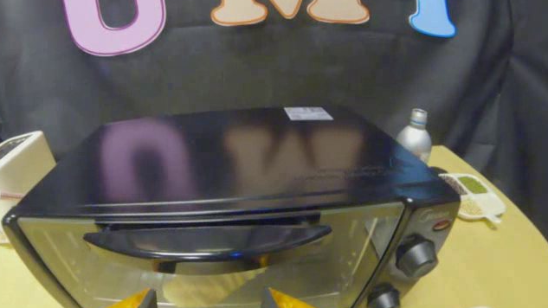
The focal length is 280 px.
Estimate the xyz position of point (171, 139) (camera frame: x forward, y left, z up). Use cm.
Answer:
(24.6, 9.2, 1.6)

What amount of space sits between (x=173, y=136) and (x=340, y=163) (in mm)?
153

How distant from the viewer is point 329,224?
157mm

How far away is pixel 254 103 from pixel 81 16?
0.47m

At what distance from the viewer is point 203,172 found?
0.19 meters

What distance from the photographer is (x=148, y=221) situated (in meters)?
0.14

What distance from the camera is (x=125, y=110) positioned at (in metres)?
0.60

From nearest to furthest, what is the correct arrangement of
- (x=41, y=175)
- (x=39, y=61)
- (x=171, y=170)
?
(x=171, y=170), (x=41, y=175), (x=39, y=61)

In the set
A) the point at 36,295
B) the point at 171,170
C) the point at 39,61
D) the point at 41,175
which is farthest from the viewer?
the point at 39,61

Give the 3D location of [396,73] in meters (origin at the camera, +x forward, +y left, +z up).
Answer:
(0.628, -0.309, 0.228)

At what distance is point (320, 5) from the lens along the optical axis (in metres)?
0.53

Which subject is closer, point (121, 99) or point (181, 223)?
point (181, 223)

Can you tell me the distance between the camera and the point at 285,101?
0.64 m

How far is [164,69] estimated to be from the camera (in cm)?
56.5

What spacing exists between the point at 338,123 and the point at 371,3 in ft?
1.52

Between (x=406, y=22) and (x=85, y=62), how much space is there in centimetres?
76.2

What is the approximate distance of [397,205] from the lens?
16.2cm

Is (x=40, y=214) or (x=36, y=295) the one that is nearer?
(x=40, y=214)

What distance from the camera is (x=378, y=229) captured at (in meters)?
0.17

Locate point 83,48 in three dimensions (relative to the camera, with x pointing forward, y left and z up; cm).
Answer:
(50.3, 41.4, 29.8)

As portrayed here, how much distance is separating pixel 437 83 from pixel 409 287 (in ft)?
2.11

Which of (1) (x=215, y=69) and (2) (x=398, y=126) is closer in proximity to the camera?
(1) (x=215, y=69)

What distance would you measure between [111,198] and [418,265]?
0.22 meters
